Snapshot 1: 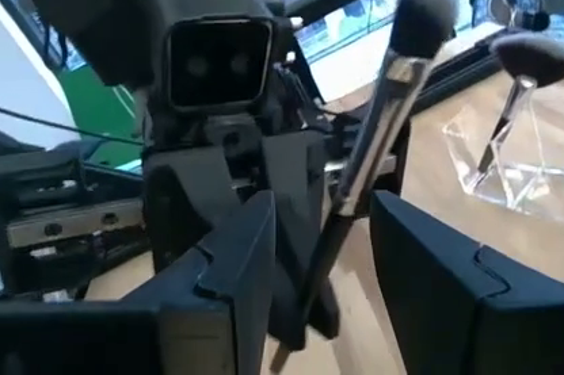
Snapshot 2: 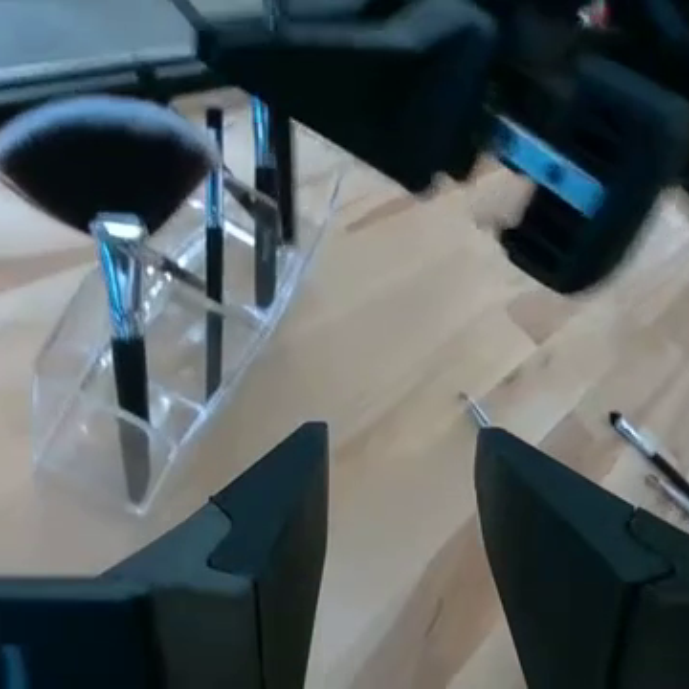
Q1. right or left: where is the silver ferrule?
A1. left

